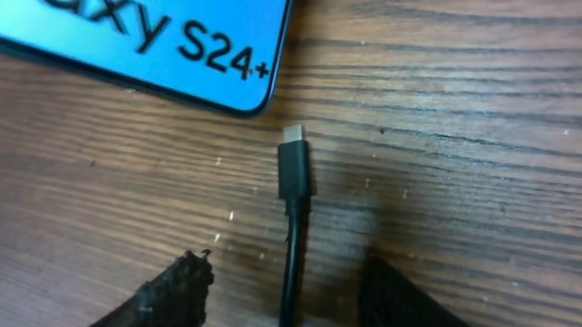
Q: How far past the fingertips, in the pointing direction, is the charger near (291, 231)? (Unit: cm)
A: 1.5cm.
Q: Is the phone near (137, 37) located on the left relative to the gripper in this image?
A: Yep.
